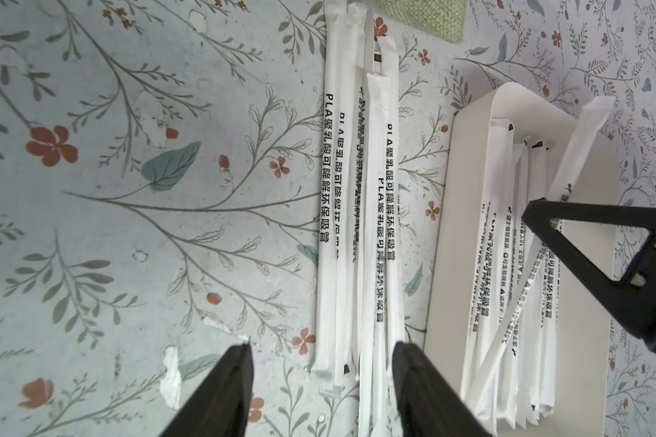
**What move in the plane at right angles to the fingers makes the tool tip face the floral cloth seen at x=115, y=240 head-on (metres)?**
left by 0.104 and up by 0.002

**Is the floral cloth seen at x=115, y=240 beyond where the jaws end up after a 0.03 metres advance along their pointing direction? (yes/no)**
Yes

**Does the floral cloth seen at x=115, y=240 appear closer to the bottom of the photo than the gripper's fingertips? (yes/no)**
No

